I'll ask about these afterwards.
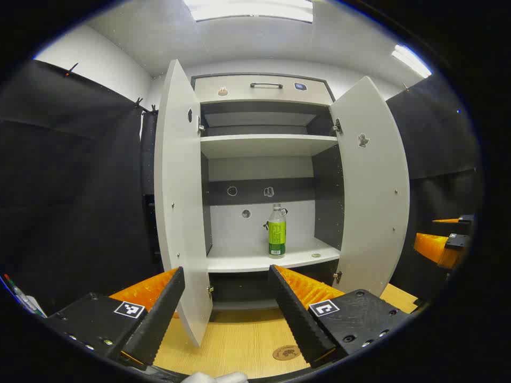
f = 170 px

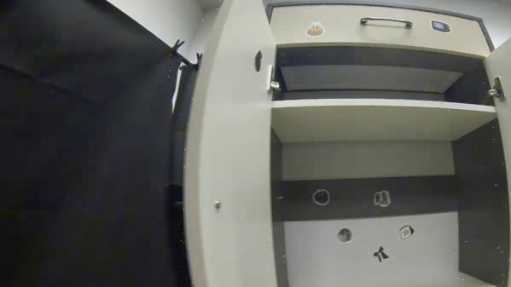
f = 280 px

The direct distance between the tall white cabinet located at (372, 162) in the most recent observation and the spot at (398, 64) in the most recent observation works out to twelve inches.
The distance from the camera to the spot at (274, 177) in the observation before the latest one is twenty-seven inches.
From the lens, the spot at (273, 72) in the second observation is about twenty inches away.
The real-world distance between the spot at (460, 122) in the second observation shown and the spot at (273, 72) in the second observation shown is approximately sixteen inches.
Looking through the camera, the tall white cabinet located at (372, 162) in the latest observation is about twenty-six inches away.
